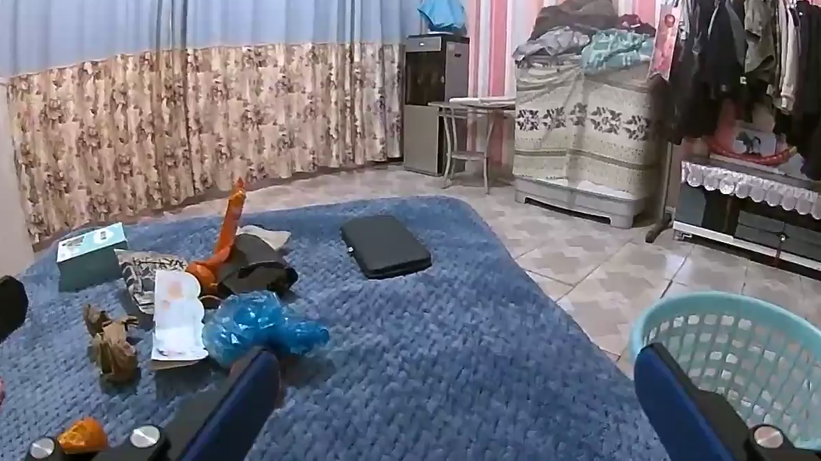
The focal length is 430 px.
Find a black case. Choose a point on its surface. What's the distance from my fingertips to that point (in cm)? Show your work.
Where the fingertips would meet: pixel (458, 338), depth: about 12.9 cm
Black case: pixel (381, 245), depth: about 52.9 cm
Forward = object depth - fingertip depth = 52.9 - 12.9 = 40.0 cm
Right of the fingertips: about -9.2 cm
Down from the fingertips: about -0.5 cm
Straight-line distance = sqrt(forward^2 + right^2 + down^2) = sqrt(40.0^2 + (-9.2)^2 + (-0.5)^2) = 41.0 cm
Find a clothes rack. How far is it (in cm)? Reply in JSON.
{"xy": [660, 227], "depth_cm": 206.3}
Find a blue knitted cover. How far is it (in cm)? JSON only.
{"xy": [462, 456], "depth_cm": 25.0}
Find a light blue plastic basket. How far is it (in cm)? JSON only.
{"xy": [780, 371], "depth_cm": 35.7}
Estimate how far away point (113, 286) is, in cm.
40.7
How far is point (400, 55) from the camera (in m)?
3.129
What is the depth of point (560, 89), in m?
2.128
